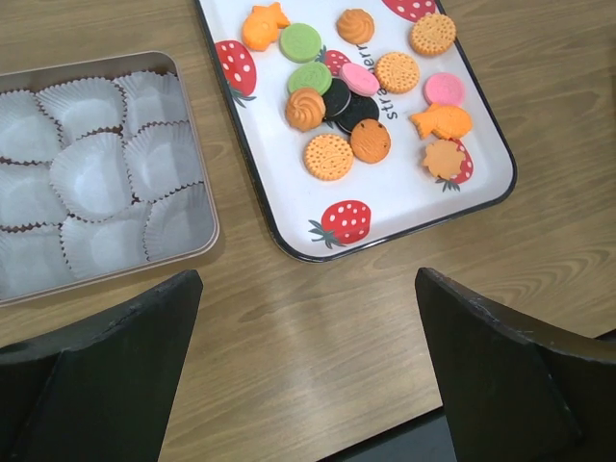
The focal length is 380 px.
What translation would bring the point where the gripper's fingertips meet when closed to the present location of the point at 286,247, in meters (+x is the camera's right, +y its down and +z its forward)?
(-0.021, -0.005, 0.188)

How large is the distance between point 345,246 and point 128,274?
0.18 m

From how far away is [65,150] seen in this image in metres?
0.32

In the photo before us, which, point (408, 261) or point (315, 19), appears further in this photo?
point (315, 19)

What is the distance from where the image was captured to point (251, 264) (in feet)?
1.15

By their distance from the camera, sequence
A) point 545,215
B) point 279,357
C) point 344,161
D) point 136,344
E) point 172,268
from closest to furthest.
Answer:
point 136,344 → point 172,268 → point 279,357 → point 344,161 → point 545,215

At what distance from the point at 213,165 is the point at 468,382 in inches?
12.46

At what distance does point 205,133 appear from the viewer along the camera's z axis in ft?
1.22

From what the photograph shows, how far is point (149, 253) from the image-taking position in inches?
12.33

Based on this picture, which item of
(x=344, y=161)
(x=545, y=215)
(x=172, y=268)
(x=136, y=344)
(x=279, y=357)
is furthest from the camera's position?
(x=545, y=215)

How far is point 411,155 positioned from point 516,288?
173mm

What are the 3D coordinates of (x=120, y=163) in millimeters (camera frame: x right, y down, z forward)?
(-164, -61, 321)

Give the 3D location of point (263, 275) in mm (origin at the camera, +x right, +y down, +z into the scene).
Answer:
(-45, 39, 348)

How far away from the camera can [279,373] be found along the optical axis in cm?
33.2

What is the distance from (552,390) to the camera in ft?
0.21

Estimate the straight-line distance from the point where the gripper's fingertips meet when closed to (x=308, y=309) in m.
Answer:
0.20

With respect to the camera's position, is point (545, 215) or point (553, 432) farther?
point (545, 215)

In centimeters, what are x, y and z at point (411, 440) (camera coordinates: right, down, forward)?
(8.9, 18.4, 33.3)

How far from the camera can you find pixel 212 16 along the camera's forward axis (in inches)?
15.33

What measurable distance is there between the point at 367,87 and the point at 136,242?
0.27 m

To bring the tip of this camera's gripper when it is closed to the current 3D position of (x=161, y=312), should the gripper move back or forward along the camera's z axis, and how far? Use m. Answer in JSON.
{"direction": "back", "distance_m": 0.037}

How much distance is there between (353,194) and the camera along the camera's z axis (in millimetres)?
374

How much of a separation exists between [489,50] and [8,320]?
1.845ft

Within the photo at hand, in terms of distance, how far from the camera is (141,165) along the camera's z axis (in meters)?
0.34

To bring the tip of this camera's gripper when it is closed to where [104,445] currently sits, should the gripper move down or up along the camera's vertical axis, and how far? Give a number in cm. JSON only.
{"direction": "down", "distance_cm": 3.0}

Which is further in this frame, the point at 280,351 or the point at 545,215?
the point at 545,215

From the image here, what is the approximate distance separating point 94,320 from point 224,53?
0.35 metres
